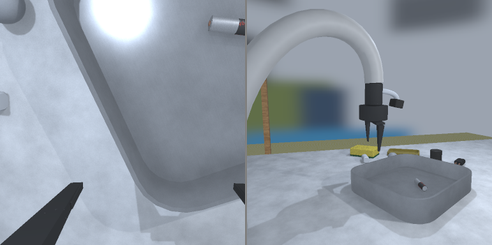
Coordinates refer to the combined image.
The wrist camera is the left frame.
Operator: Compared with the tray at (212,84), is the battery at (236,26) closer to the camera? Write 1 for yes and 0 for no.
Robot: 1
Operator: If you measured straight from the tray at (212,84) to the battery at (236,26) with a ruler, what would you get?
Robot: 5.9 cm
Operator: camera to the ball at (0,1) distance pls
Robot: 18.2 cm
